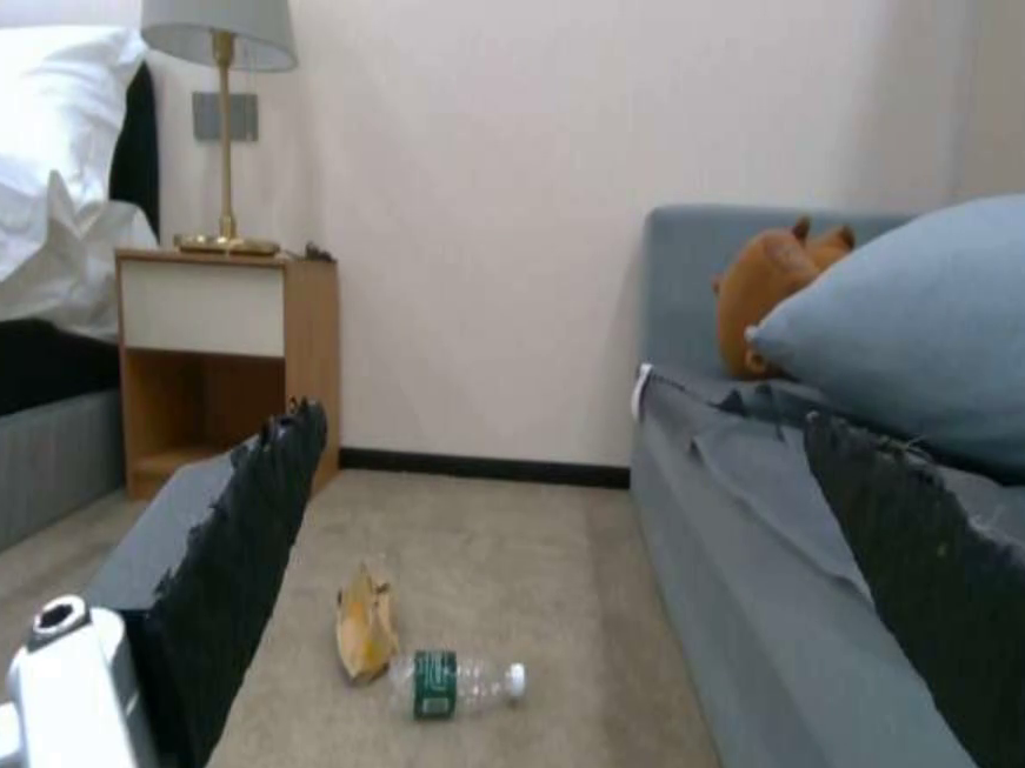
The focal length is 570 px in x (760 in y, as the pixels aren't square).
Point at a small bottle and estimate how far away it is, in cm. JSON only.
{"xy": [437, 686], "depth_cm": 74.3}
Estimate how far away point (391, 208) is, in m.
1.563
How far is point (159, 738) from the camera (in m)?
0.070
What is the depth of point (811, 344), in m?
0.659
